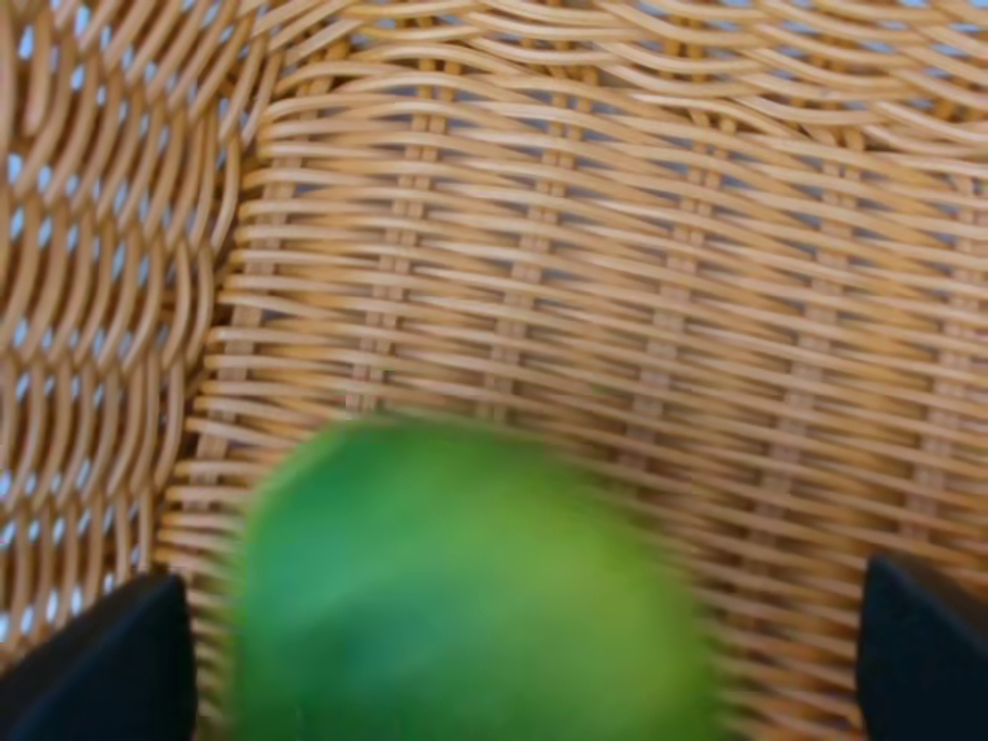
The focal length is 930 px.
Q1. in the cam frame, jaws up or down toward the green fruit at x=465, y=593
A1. up

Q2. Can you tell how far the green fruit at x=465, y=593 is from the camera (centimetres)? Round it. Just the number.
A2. 10

